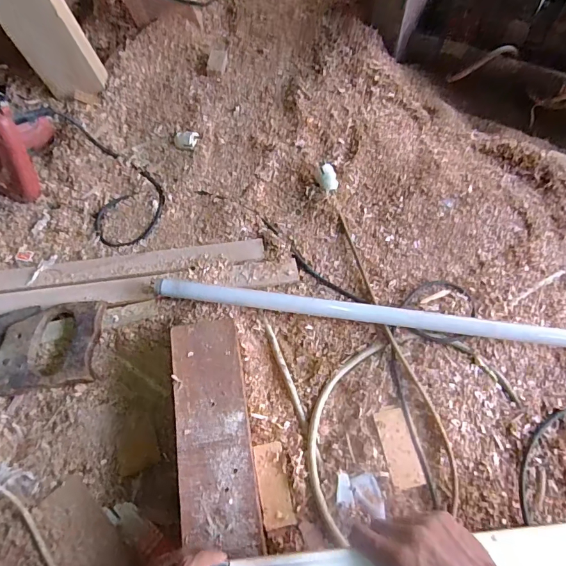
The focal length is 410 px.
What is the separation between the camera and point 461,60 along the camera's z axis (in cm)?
87.4

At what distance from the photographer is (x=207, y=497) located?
1.421ft

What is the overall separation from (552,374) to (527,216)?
273 millimetres

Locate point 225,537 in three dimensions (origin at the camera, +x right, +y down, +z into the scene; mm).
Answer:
(-59, 262, 418)

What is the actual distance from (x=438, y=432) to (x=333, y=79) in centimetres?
67.0

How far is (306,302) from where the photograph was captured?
61.7 centimetres

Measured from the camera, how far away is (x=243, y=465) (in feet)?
1.470

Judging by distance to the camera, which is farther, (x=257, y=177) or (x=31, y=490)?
(x=257, y=177)

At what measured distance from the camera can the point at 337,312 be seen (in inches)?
24.05

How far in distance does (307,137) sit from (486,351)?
472 millimetres

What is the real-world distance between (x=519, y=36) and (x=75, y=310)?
99.7 centimetres

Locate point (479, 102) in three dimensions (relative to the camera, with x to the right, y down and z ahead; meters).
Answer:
(0.443, -0.405, 0.911)

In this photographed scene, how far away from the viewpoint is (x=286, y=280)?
627 mm

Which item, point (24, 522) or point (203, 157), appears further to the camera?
point (203, 157)

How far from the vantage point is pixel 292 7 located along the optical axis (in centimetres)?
93.1

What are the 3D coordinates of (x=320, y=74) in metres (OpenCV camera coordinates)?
(0.075, -0.415, 0.807)

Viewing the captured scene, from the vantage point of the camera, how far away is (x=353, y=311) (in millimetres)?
607

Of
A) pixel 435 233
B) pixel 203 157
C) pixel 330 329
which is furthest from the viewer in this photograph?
pixel 203 157

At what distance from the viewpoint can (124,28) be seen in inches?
34.77

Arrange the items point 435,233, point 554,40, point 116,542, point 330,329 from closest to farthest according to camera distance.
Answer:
point 116,542 < point 330,329 < point 435,233 < point 554,40

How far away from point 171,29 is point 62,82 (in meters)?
0.250

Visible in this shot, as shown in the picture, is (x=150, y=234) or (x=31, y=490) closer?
(x=31, y=490)

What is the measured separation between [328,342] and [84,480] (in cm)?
36.5
